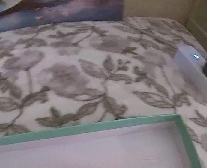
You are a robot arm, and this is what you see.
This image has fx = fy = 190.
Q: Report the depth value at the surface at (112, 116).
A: 234 millimeters.
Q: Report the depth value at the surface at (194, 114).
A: 262 millimeters.
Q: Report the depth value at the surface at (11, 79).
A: 259 millimeters.
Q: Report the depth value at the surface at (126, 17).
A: 445 millimeters.
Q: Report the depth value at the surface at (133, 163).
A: 191 millimeters.
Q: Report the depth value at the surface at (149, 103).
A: 258 millimeters.
